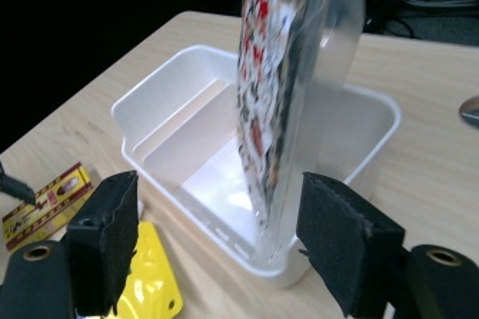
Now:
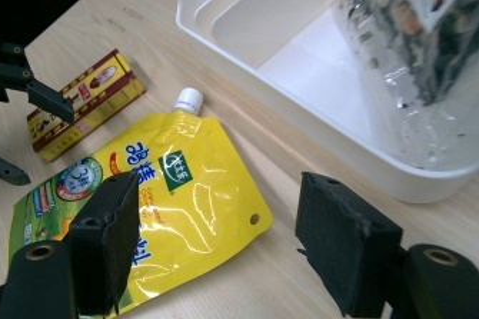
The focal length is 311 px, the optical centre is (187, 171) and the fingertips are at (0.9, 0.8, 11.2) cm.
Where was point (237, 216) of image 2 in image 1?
[161, 302]
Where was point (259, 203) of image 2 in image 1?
[175, 292]
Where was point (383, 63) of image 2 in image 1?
[253, 191]
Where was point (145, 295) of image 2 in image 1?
out of view
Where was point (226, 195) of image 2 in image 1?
[155, 284]
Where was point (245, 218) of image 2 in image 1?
[165, 303]
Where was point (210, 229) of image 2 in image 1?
[143, 313]
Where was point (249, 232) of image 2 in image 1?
[168, 315]
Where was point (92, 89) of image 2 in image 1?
[58, 196]
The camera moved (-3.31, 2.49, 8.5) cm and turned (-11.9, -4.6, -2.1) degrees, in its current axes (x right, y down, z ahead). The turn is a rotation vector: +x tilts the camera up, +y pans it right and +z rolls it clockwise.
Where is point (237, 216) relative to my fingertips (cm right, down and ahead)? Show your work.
Same point in image 1: (161, 302)
Lens distortion: small
Corrected for the turn = (161, 302) rotated by (11.9, 4.6, 2.1) degrees = (184, 230)
Parallax in x = 184 − 237 = -53 px
Pixels from centre = 184 − 187 = -3 px
Depth = (focal length × move right − pixels from centre × move ahead) ÷ parallax = (311 × (-3.31) − (-3) × 8.5) ÷ (-53) = (-1029.41 − (-25.5)) ÷ (-53) = -1003.91 ÷ (-53) = 18.9 cm
Right of the camera = (x − centre x) × depth ÷ focal length = (237 − 187) × 18.9 ÷ 311 = 3.0 cm
Down from the camera = (y − centre y) × depth ÷ focal length = (216 − 171) × 18.9 ÷ 311 = 2.7 cm
From the fingertips = (right, down, depth) − fingertips = (3.0, 2.7, 18.9) − (0.9, 0.8, 11.2) = (2.1, 1.9, 7.7) cm
Would closing now pinch that exact spot? no
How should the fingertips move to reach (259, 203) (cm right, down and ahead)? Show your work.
Same point in image 1: (175, 292)
Lens distortion: small
Corrected for the turn = (175, 292) rotated by (11.9, 4.6, 2.1) degrees = (197, 222)
Parallax in x = 197 − 259 = -62 px
Pixels from centre = 197 − 187 = 10 px
Depth = (focal length × move right − pixels from centre × move ahead) ÷ parallax = (311 × (-3.31) − 10 × 8.5) ÷ (-62) = (-1029.41 − 85) ÷ (-62) = -1114.41 ÷ (-62) = 18.0 cm
Right of the camera = (x − centre x) × depth ÷ focal length = (259 − 187) × 18.0 ÷ 311 = 4.2 cm
Down from the camera = (y − centre y) × depth ÷ focal length = (203 − 171) × 18.0 ÷ 311 = 1.9 cm
From the fingertips = (right, down, depth) − fingertips = (4.2, 1.9, 18.0) − (0.9, 0.8, 11.2) = (3.3, 1.1, 6.8) cm
Would closing now pinch that exact spot? no
